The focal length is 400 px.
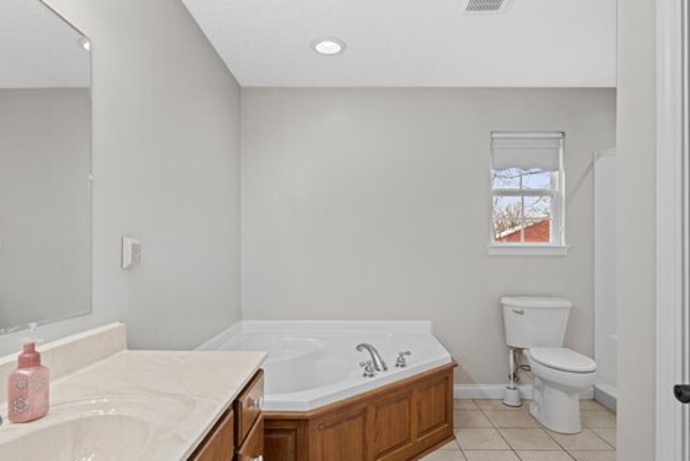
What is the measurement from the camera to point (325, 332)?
316cm

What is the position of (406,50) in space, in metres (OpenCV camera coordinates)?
(0.40, -1.18, 2.69)

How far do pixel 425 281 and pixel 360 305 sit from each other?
56 cm

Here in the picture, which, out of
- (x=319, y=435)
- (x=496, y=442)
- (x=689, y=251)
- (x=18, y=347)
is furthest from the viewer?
(x=496, y=442)

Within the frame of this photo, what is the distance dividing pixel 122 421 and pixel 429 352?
2.23 m

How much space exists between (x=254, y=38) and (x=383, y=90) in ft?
3.79

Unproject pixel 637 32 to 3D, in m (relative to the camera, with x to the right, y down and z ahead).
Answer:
(0.73, -0.49, 1.02)

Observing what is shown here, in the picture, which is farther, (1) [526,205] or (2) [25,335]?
(1) [526,205]

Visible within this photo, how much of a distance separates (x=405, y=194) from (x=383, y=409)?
1.70 metres

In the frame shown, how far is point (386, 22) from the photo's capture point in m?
2.37

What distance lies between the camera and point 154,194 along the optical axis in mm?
1866

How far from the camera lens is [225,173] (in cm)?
291

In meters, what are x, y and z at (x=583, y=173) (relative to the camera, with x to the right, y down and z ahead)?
(1.93, -0.46, 3.28)

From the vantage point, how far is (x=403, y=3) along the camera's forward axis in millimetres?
2189

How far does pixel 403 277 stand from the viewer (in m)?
3.25

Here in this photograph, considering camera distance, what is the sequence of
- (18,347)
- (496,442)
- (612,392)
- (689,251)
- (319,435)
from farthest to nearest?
1. (612,392)
2. (496,442)
3. (319,435)
4. (18,347)
5. (689,251)

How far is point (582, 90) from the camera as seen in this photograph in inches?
130

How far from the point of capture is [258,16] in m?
2.32

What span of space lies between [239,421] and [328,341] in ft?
6.25

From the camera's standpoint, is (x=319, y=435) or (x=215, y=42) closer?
(x=319, y=435)

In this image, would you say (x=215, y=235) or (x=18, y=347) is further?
(x=215, y=235)

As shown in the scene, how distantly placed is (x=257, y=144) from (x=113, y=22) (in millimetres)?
1745

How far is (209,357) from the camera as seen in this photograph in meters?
1.42
